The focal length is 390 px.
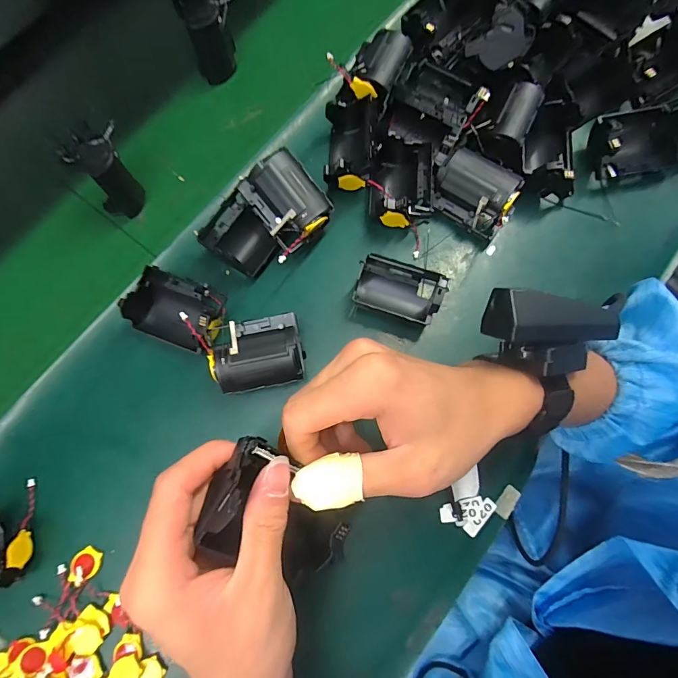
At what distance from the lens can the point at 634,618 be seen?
25.4 cm

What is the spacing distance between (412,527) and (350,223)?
0.849ft

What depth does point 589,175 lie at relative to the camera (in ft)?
1.176

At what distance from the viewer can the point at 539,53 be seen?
15.48 inches

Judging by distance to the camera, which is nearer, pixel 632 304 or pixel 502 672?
pixel 632 304

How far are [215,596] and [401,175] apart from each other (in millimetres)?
340

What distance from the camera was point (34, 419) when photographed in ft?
1.026

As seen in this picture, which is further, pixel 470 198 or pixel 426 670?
pixel 426 670

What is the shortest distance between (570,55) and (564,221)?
0.476 feet

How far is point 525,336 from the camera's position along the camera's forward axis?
215 mm

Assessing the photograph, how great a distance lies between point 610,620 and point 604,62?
0.461 metres

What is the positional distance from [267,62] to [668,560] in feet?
1.775

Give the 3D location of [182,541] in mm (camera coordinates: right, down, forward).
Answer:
(-73, 94, 182)

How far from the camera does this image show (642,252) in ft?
1.118

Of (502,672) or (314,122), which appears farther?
(314,122)

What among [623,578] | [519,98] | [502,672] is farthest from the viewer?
[519,98]

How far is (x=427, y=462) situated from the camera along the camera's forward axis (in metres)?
0.185

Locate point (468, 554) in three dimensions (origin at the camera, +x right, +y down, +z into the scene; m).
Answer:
(0.096, 0.160, 0.291)

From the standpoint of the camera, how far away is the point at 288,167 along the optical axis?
315 mm

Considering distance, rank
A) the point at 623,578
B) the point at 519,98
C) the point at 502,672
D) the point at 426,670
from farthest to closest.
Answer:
the point at 426,670 → the point at 519,98 → the point at 502,672 → the point at 623,578

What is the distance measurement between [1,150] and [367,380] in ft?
1.650

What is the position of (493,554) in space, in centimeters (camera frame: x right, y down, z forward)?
(16.2, 22.6, 41.1)

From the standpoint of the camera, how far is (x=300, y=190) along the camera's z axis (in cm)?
31.4
